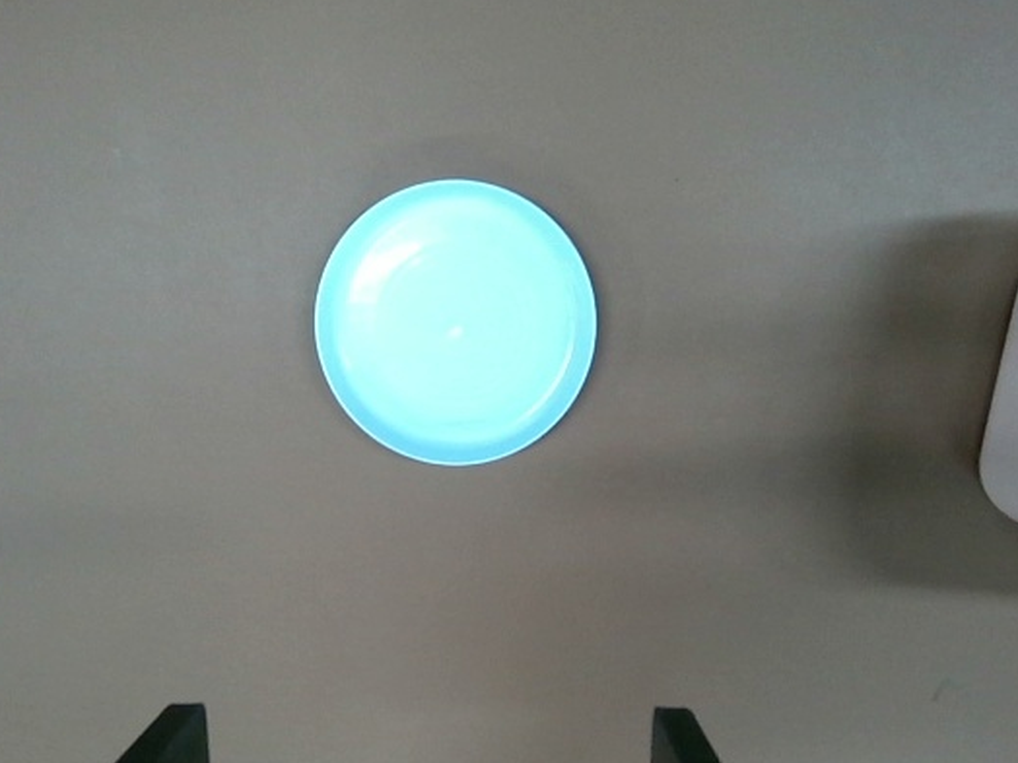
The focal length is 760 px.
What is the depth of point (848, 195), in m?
0.480
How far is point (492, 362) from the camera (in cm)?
50.9
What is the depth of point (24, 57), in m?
0.485
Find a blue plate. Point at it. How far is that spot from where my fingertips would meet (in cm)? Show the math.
Where the fingertips would meet: pixel (429, 749), depth ≈ 16.4 cm
Blue plate: pixel (455, 309), depth ≈ 50.1 cm
Forward = object depth − fingertip depth = 50.1 − 16.4 = 33.7 cm
Right of the fingertips ≈ -0.3 cm
Down from the fingertips ≈ -16.5 cm
Total distance = √(forward² + right² + down²) = √(33.7² + (-0.3)² + (-16.5)²) = 37.5 cm
